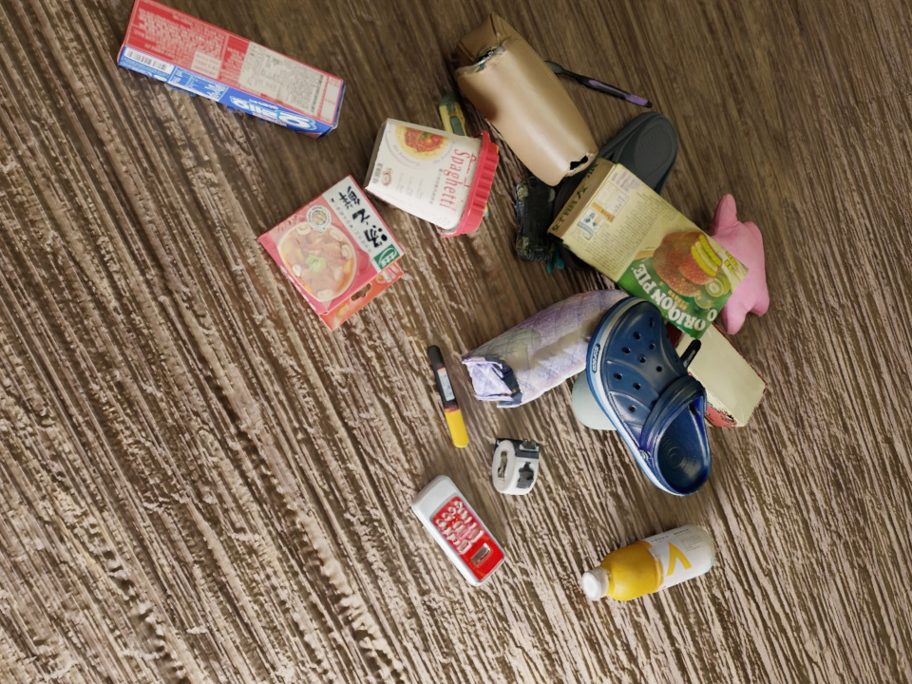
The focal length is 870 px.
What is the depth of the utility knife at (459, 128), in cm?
103.5
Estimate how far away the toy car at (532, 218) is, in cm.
107.2
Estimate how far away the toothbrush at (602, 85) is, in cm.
114.5
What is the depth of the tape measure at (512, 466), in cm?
102.8
